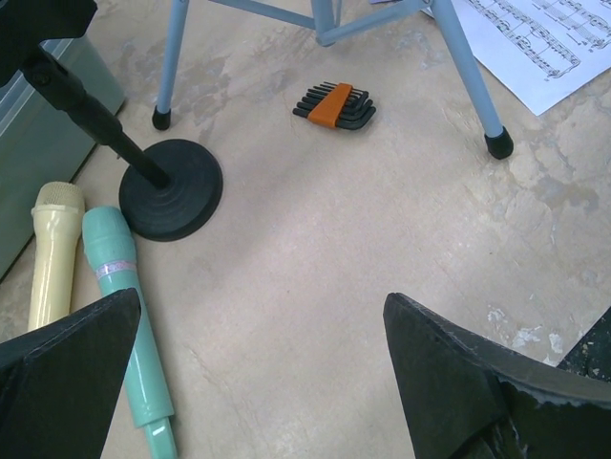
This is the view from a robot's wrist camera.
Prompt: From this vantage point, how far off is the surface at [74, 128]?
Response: It's about 415 millimetres away.

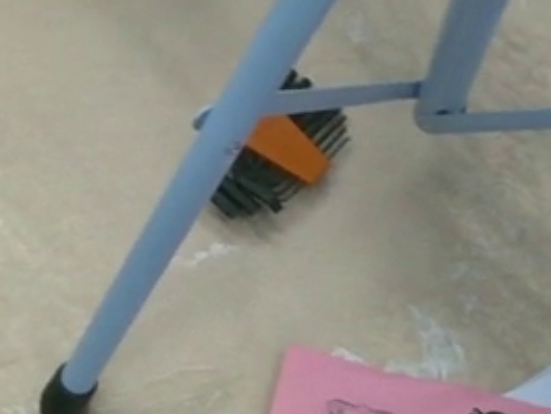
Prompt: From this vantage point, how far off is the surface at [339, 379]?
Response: It's about 363 millimetres away.

